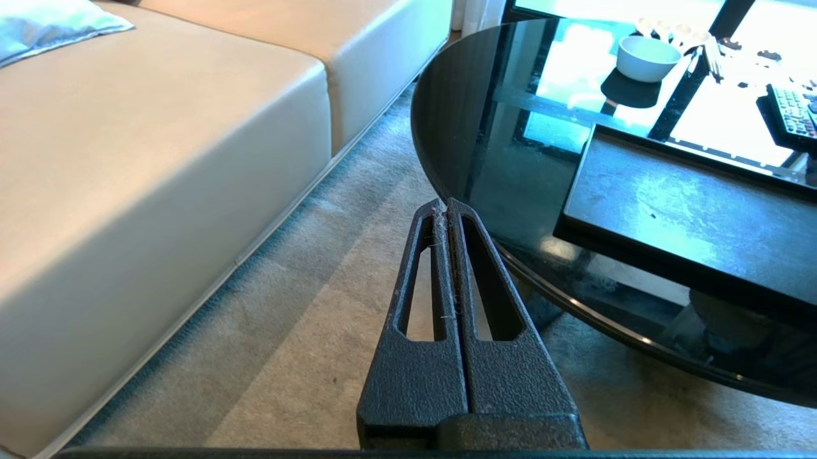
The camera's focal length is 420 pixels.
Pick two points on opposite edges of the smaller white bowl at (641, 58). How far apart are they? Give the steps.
Physical size ≈ 10.3 cm
Edge pixels: (617, 53), (672, 66)
Apparent size = √((672 − 617)² + (66 − 53)²) = 57 px
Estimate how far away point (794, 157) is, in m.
0.678
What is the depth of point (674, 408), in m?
0.817
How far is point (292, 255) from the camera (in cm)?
105.0
